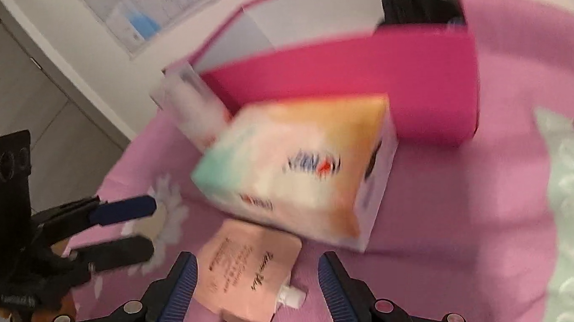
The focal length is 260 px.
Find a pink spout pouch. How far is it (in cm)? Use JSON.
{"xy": [248, 272], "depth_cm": 16.5}
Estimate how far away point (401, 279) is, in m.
0.122
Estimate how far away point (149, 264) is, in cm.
24.9
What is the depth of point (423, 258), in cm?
12.1
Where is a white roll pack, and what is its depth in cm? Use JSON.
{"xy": [193, 105], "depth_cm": 20.0}
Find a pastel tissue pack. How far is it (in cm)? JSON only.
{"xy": [298, 172], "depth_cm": 13.4}
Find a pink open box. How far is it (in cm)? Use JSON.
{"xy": [403, 80], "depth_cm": 12.3}
